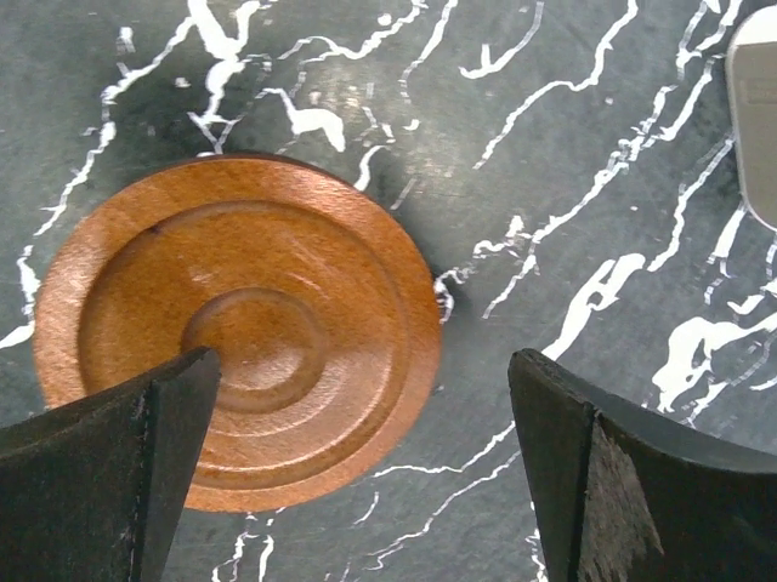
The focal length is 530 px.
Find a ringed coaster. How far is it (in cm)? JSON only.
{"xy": [240, 260], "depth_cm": 13.9}
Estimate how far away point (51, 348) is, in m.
0.134
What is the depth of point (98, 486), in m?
0.089
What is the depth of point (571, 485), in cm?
10.2
